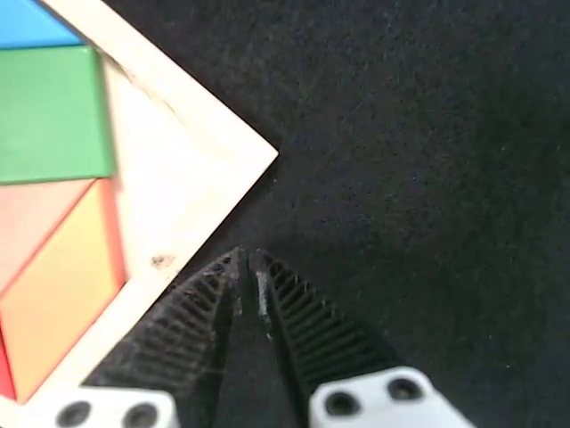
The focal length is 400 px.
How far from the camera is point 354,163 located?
0.136 m

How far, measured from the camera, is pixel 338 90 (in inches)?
5.19

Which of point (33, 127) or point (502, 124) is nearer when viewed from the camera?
point (33, 127)

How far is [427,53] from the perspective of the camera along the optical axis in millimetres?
133

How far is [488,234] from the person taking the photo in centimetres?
14.6

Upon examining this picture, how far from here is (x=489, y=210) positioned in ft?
0.475

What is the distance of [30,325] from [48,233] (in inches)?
1.18

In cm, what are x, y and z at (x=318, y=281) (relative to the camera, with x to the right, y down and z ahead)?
(1.4, 2.6, 14.2)

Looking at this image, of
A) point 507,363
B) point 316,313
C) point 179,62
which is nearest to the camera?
point 316,313

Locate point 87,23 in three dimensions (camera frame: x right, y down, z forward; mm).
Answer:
(-56, -53, 118)

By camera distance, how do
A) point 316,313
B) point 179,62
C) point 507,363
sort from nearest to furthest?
point 316,313, point 179,62, point 507,363

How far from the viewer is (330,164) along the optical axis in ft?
0.444

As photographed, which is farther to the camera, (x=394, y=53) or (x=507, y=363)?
(x=507, y=363)

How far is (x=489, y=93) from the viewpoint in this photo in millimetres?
137

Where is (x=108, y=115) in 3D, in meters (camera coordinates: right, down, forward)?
(-0.053, -0.028, 0.124)

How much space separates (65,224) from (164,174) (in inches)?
1.30

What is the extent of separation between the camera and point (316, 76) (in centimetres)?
13.0

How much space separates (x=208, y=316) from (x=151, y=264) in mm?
38

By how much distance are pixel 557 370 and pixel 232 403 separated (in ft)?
0.416

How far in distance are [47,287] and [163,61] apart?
0.078m

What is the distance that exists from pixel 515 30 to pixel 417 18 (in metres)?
0.035

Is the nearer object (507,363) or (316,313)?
(316,313)

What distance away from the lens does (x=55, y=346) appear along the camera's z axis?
0.129 meters
